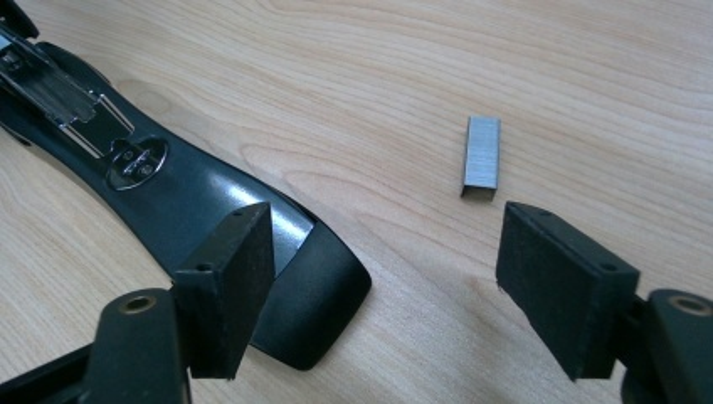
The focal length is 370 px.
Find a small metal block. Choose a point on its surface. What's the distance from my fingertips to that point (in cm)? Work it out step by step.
Where the fingertips would meet: pixel (384, 223), depth: about 11.2 cm
Small metal block: pixel (483, 127), depth: about 15.0 cm
Ahead = object depth - fingertip depth = 15.0 - 11.2 = 3.8 cm
Right of the fingertips: about 4.4 cm
Down from the fingertips: about -3.7 cm
Distance = sqrt(ahead^2 + right^2 + down^2) = sqrt(3.8^2 + 4.4^2 + (-3.7)^2) = 6.9 cm
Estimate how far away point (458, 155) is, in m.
0.16
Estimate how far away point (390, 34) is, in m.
0.20
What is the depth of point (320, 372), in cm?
12.1
